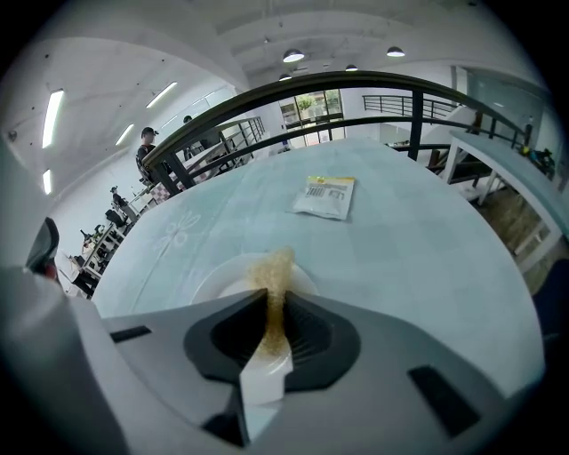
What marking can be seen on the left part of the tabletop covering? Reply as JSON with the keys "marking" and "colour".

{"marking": "flower outline", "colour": "white"}

From where the camera stands, is the yellow-brown scrub sponge at <277, 266> or the small white plate at <211, 277> closer?

the yellow-brown scrub sponge

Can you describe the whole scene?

A wide, round-edged view looks past a grey and black gripper onto a pale blue-green table with a plate and a packet on it. Behind the table is a dark railing, and beyond it is a bright white room with ceiling lights. A person in a dark cap stands on the left, near some desks.

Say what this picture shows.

A gripper holds a yellow-brown, rough-textured item over a white plate on a pale table, with a printed packet lying further back.

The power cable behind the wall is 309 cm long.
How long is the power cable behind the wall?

The power cable behind the wall is 309 cm long.

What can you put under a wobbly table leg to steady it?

A folded piece of card

